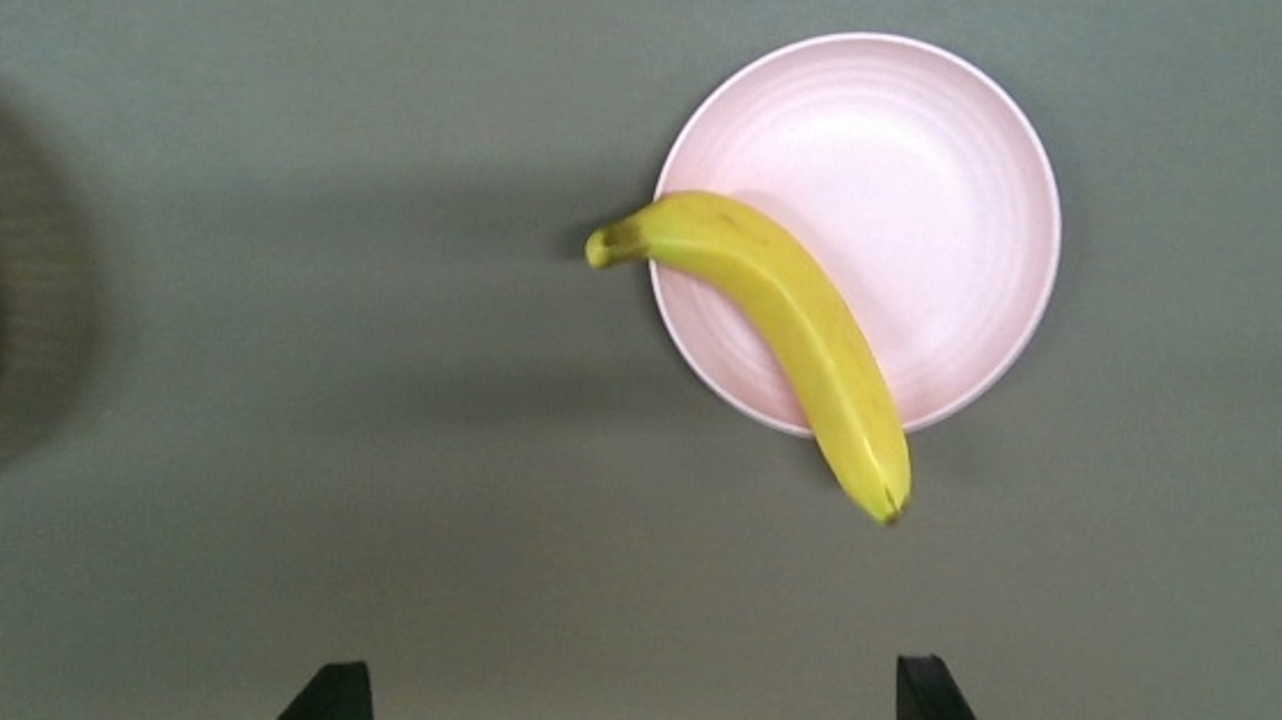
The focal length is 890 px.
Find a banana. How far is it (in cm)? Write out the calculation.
Location: (712, 237)
Edge pixels: (642, 206), (907, 443)
Span in pixels = √((907 - 642)² + (443 - 206)²) = 356 px
Actual span ≈ 16.9 cm
Depth = focal length × actual span / span in pixels = 890 × 16.9 / 356 = 42.2 cm
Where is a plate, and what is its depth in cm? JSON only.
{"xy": [874, 141], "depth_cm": 42.6}
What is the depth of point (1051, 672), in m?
0.51
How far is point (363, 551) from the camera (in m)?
0.51
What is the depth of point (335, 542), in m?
0.51
